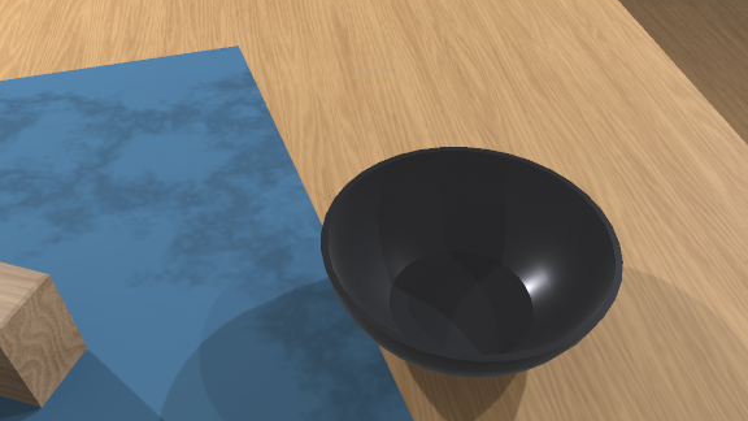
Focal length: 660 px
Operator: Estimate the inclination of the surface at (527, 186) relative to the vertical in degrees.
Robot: 19
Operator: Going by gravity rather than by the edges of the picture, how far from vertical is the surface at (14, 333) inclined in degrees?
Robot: 0
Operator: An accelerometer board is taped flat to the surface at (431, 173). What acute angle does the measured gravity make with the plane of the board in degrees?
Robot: 19
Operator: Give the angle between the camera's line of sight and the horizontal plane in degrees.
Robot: 42
